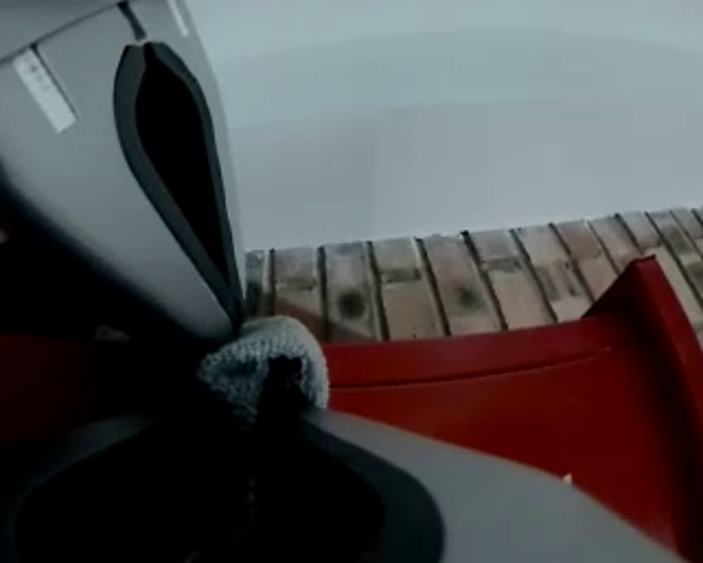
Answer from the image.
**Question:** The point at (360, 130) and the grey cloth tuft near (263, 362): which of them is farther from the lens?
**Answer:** the point at (360, 130)

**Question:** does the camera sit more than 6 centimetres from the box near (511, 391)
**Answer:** yep

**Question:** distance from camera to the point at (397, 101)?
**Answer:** roughly 28 centimetres

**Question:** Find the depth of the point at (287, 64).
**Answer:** roughly 32 centimetres

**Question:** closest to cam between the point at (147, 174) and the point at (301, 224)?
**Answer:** the point at (147, 174)

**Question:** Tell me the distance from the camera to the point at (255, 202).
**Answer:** roughly 34 centimetres

